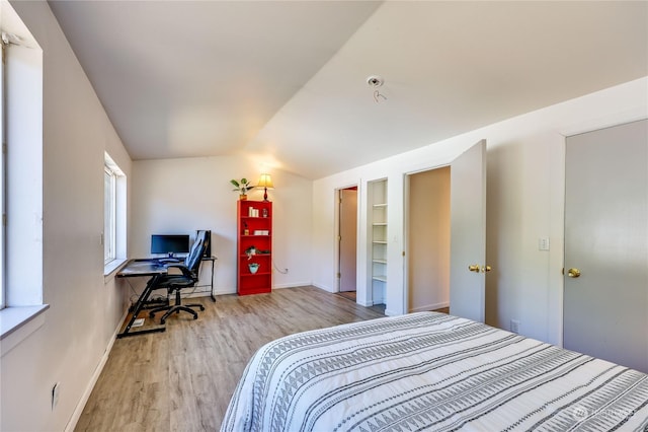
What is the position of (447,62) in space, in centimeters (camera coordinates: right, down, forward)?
(86, -108, 206)

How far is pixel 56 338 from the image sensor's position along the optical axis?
1508mm

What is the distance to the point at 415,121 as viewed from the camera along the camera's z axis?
2971 millimetres

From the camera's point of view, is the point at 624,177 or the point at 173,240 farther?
the point at 173,240

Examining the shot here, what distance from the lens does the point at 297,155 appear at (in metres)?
4.80

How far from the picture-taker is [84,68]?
1.92 meters

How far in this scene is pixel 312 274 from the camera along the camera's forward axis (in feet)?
20.2

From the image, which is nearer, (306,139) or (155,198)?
(306,139)

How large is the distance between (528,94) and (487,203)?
993mm

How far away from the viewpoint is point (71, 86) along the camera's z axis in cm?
174

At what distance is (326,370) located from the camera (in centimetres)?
119

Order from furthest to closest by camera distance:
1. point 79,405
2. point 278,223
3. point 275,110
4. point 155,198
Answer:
point 278,223
point 155,198
point 275,110
point 79,405

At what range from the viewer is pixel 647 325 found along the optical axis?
1876mm

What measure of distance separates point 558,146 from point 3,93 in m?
3.39

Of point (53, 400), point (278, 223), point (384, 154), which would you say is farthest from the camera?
point (278, 223)

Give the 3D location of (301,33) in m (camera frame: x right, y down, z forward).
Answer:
(-0.14, -1.16, 1.87)

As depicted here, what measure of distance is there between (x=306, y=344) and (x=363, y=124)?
2.50 metres

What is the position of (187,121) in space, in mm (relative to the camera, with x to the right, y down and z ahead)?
(-1467, -1020, 3170)

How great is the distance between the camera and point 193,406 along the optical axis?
79.1 inches

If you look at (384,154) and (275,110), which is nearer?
(275,110)

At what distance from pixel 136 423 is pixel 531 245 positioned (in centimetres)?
315

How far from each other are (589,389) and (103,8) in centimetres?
262

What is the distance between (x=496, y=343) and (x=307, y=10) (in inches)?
81.0
